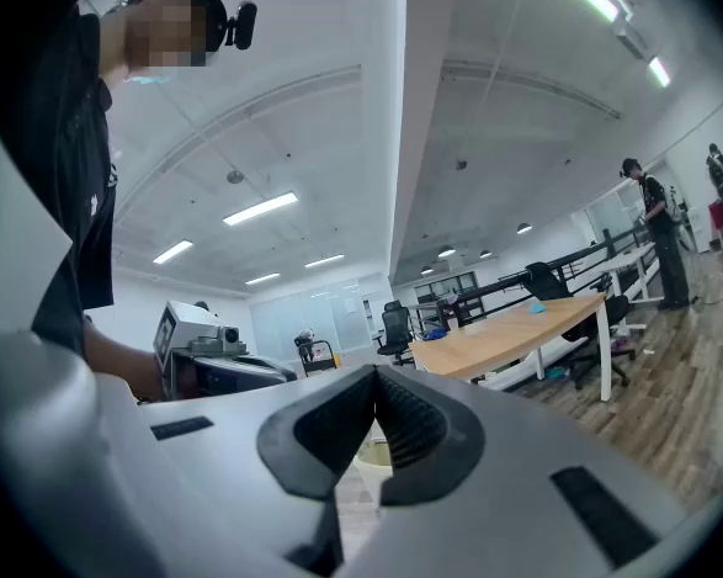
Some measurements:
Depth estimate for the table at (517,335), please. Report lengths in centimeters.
73.5 centimeters
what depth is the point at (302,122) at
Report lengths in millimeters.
1852 millimeters
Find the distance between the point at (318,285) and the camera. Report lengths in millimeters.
6379 millimeters
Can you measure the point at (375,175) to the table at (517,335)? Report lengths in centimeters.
356.4 centimeters
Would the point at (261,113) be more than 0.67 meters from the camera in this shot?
yes
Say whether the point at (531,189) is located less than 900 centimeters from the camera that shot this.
yes
